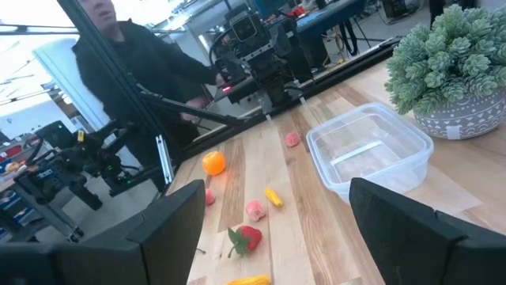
**Q: Based on the wrist camera image, which vertical direction must the end effector shift to point directly at the small yellow pepper at pixel 271,194?**
down

**Measure the gap from the fingertips to the strawberry at pixel 245,237.**
around 23.8 cm

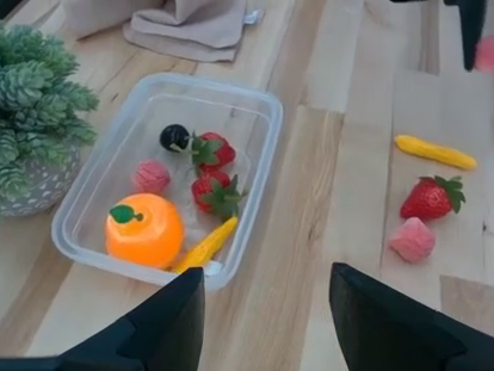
**Q: Based on the wrist camera image, which vertical direction must the end effector shift to point directly at the beige cloth at pixel 186,28?**
up

**Measure the gap from the fingertips to the small yellow pepper at pixel 409,143.**
around 28.1 cm

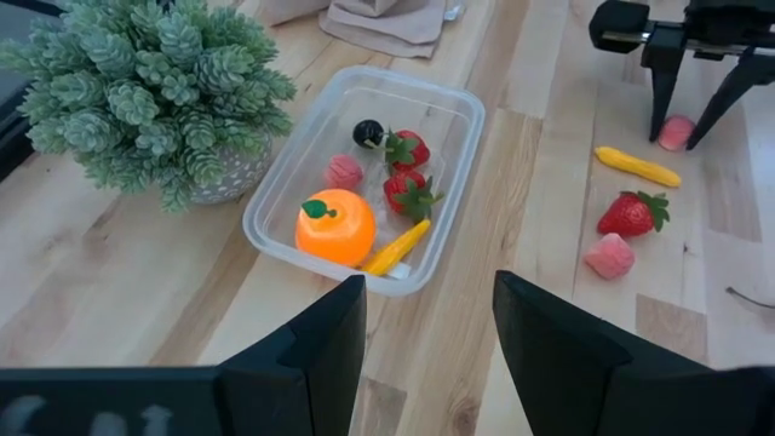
**Q: Based on the wrist camera image, which vertical direction must the end effector shift to point directly at the beige cloth at pixel 391,26?**
up

**Measure the gap from the fingertips to the strawberry at pixel 636,213.**
around 23.5 cm

